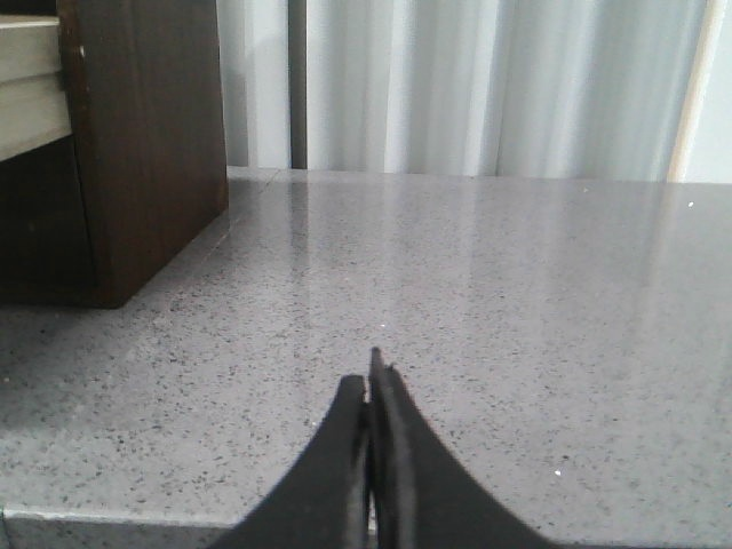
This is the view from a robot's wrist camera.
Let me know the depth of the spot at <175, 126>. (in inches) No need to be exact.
About 18 inches
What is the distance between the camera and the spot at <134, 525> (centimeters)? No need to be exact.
About 22 centimeters
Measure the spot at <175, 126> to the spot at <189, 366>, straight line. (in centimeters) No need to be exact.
About 22 centimeters
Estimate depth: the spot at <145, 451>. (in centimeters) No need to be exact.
About 25 centimeters
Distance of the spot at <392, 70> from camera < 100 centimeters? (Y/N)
Y
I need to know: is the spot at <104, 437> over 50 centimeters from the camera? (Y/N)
N
